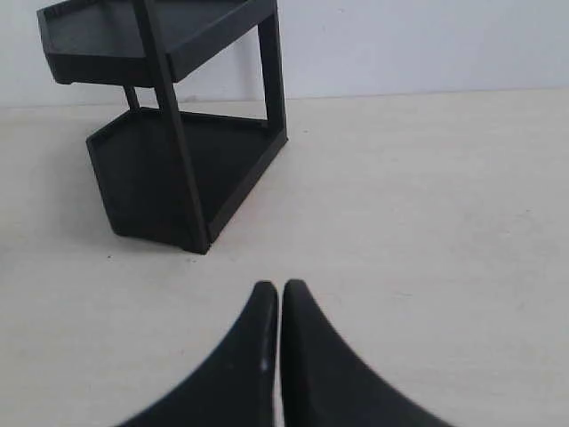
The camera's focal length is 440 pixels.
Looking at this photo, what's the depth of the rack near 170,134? 341 millimetres.
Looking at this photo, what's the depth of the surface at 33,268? 404 millimetres.
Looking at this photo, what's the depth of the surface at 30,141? 626 millimetres.
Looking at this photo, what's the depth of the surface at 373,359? 300 millimetres.
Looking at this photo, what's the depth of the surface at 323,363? 77 millimetres.
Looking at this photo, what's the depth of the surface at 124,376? 305 millimetres.
